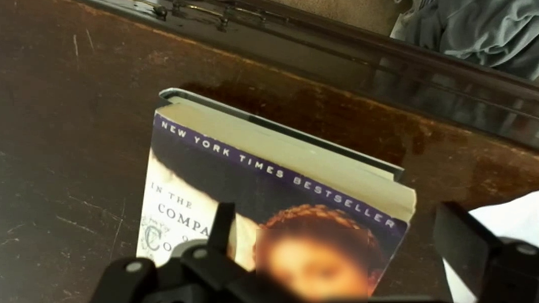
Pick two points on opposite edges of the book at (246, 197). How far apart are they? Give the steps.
Actual size ≈ 13.3 cm
Edges: (147, 171), (402, 240)
Size in pixels = √((402 − 147)² + (240 − 171)²) = 264 px
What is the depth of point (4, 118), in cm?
28.5
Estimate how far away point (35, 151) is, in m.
0.287
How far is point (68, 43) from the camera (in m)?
0.244
